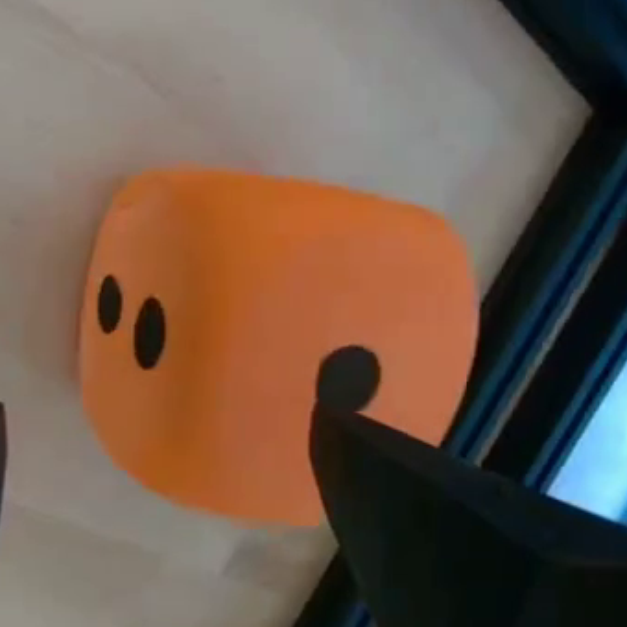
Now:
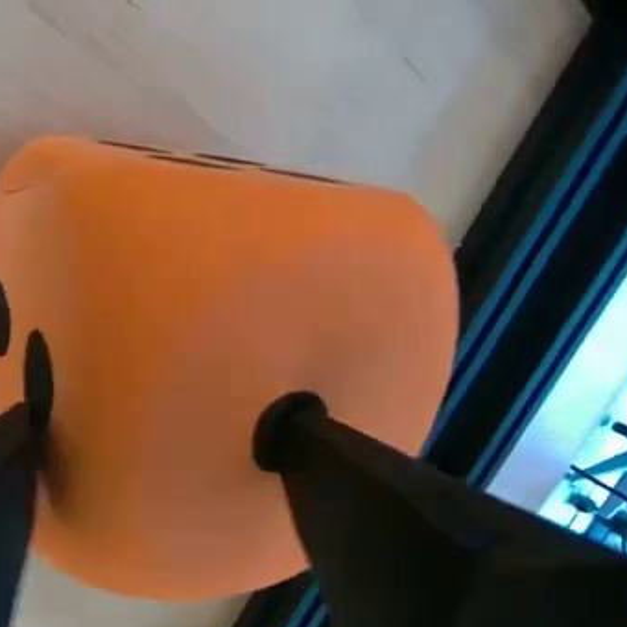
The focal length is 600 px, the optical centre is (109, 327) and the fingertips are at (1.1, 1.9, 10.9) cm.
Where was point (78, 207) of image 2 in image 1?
[186, 201]
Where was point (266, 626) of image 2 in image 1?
[325, 625]
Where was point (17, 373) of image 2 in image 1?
[121, 334]
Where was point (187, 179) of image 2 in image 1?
[275, 188]
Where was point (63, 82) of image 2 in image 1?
[162, 134]
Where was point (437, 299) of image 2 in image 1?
[459, 296]
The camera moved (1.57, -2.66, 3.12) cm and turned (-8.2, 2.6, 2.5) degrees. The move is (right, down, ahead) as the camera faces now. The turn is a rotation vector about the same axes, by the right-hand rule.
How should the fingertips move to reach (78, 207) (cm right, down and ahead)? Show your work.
Same point in image 1: (186, 201)
Lens distortion: small
Corrected for the turn = (186, 201) rotated by (8.2, -2.6, -2.5) degrees = (153, 106)
Parallax in y = 106 - 207 = -101 px
Pixels from centre = 106 - 327 = -221 px
Depth = (focal length * move down - pixels from centre * move ahead) / parallax = (600 * (-2.66) - (-221) * 3.12) / (-101) = (-1596 - (-689.52)) / (-101) = -906.48 / (-101) = 9.0 cm
Right of the camera = (x - centre x) * depth / focal length = (78 - 109) * 9.0 / 600 = -0.5 cm
Down from the camera = (y - centre y) * depth / focal length = (207 - 327) * 9.0 / 600 = -1.8 cm
From the fingertips = (right, down, depth) - fingertips = (-0.5, -1.8, 9.0) - (1.1, 1.9, 10.9) = (-1.6, -3.7, -1.9) cm
Between the fingers? no
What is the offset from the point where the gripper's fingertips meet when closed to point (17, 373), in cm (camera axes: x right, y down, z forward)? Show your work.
Same point in image 1: (121, 334)
Lens distortion: small
Corrected for the turn = (121, 334) rotated by (8.2, -2.6, -2.5) degrees = (92, 248)
Parallax in y = 248 - 373 = -125 px
Pixels from centre = 248 - 327 = -79 px
Depth = (focal length * move down - pixels from centre * move ahead) / parallax = (600 * (-2.66) - (-79) * 3.12) / (-125) = (-1596 - (-246.48)) / (-125) = -1349.52 / (-125) = 10.8 cm
Right of the camera = (x - centre x) * depth / focal length = (17 - 109) * 10.8 / 600 = -1.7 cm
Down from the camera = (y - centre y) * depth / focal length = (373 - 327) * 10.8 / 600 = 0.8 cm
From the fingertips = (right, down, depth) - fingertips = (-1.7, 0.8, 10.8) - (1.1, 1.9, 10.9) = (-2.8, -1.1, -0.1) cm
Between the fingers? maybe
